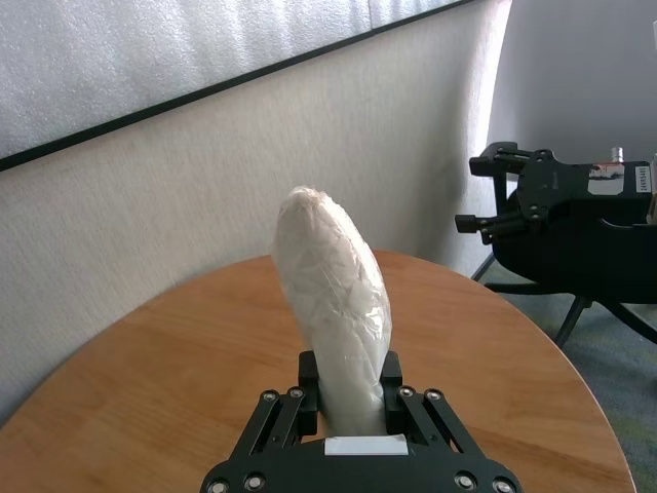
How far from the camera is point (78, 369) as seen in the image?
1.626ft

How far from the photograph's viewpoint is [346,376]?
14.9 cm

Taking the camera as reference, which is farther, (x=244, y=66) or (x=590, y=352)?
(x=590, y=352)

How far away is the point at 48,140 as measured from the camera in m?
0.434

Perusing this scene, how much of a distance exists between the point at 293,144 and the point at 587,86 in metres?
0.879

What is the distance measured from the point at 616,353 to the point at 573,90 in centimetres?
83.1

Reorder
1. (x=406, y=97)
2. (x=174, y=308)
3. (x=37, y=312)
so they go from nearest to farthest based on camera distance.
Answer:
1. (x=37, y=312)
2. (x=174, y=308)
3. (x=406, y=97)

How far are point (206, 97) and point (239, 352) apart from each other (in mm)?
366

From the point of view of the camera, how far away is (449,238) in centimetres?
135.6

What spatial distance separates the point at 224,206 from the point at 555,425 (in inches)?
20.62

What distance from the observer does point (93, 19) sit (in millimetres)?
436

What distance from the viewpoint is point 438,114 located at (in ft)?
3.586

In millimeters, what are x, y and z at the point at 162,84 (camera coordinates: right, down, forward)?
(-204, -210, 507)

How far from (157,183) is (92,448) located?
0.333m

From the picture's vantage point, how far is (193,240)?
2.048 feet

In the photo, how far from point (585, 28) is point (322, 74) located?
77.2 centimetres

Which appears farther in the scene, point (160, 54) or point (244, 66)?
point (244, 66)

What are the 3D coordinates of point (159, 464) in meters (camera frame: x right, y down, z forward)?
(-0.151, 0.196, 0.367)

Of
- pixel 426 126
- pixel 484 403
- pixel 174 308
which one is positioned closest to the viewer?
pixel 484 403

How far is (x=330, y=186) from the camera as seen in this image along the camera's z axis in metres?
0.831

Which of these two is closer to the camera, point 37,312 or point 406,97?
point 37,312

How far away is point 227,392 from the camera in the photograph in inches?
16.60

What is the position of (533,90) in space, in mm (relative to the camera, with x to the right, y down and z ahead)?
(616, -470, 1175)
